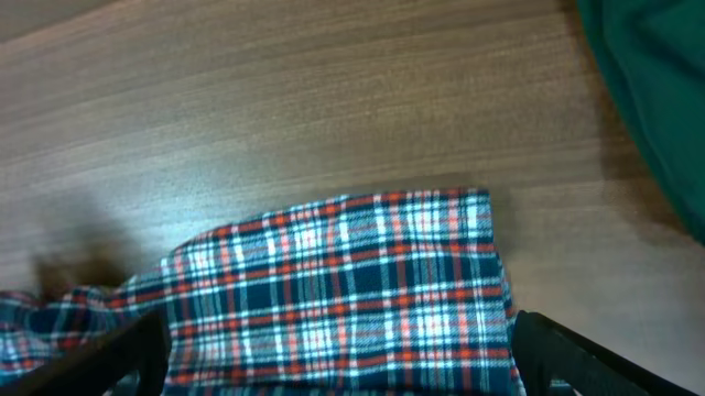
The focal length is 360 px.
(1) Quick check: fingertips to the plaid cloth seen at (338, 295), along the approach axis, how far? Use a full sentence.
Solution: Looking down the gripper's axis, the fingertips are behind the plaid cloth seen at (338, 295) by 138 mm.
